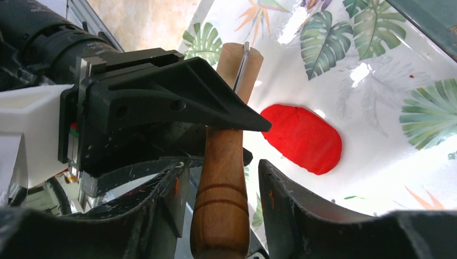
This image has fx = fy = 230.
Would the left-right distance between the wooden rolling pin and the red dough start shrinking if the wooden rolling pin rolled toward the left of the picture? no
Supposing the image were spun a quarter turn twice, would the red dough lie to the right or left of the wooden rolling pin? left
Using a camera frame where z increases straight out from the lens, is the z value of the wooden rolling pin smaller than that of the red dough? yes
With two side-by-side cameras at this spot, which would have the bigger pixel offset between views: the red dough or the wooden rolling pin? the wooden rolling pin
